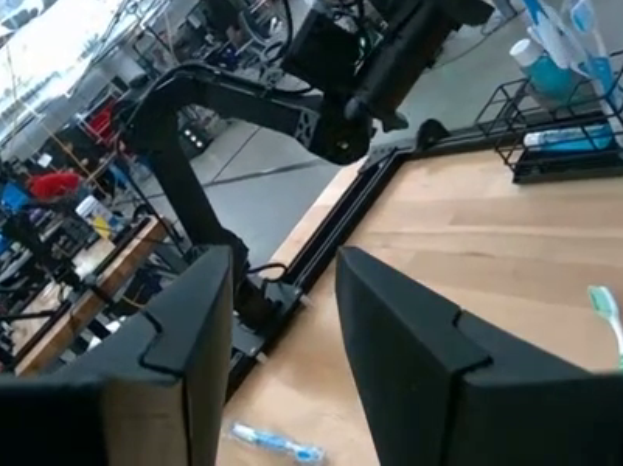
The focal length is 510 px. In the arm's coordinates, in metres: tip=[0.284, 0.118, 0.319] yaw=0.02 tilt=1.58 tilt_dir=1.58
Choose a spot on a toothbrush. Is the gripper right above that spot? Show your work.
Toothbrush: pixel (603, 300)
Where the gripper would land: below the picture
Error right in the picture ≈ 0.088 m
Error up in the picture ≈ 0.273 m
Picture right, in the arm's axes = (cos(yaw), sin(yaw)) = (cos(0.02), sin(0.02)) = (1.000, 0.020)
Picture up, in the arm's axes = (-sin(yaw), cos(yaw)) = (-0.020, 1.000)
Move = error right · picture right + error up · picture up = 0.088 · (1.000, 0.020) + 0.273 · (-0.020, 1.000) = (0.083, 0.275) m
New position = tip + move = (0.284, 0.118) + (0.083, 0.275) = (0.367, 0.393) m
Length of the move = √(0.083² + 0.275²) = 0.287 m
Lined up (within 0.02 m)? 0.287 ≥ 0.02, so no
